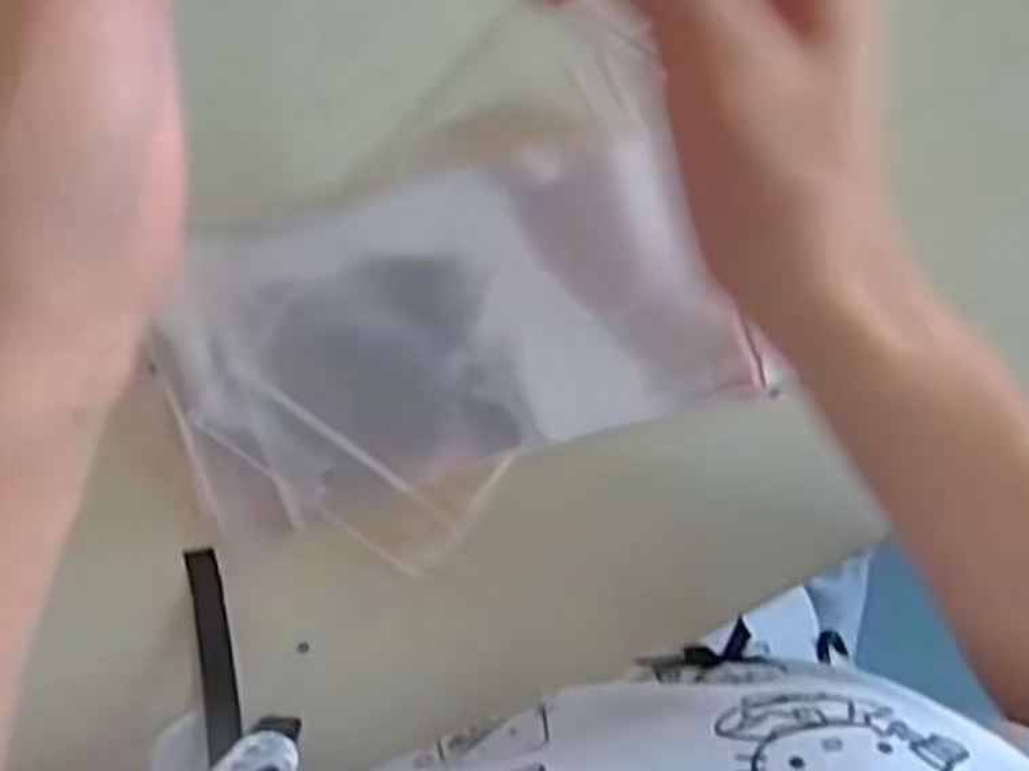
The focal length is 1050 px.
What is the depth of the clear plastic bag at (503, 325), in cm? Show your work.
Edge pixels: (196, 483), (730, 305)
Actual size ≈ 18.7 cm
Apparent size = √((730 - 196)² + (483 - 305)²) = 563 px
Distance from the camera = focal length × actual size / apparent size = 1050 × 18.7 / 563 = 34.9 cm
